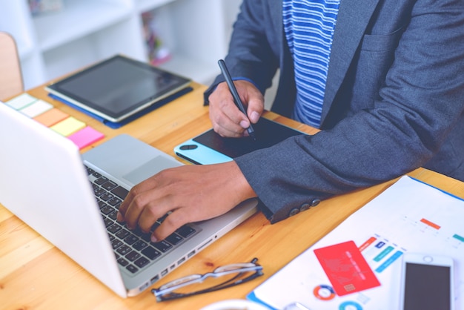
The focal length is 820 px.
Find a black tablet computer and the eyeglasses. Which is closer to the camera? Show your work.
Black tablet computer: pixel (118, 87), depth ≈ 158.4 cm
Eyeglasses: pixel (209, 280), depth ≈ 111.2 cm
Compare the depths: 111.2 < 158.4
Closer to the camera: eyeglasses
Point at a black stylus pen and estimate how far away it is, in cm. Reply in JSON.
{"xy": [235, 95], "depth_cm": 143.2}
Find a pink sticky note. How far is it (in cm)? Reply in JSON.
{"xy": [85, 137], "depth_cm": 144.9}
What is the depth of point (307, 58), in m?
1.534
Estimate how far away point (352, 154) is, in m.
1.240
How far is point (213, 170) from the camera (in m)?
1.226
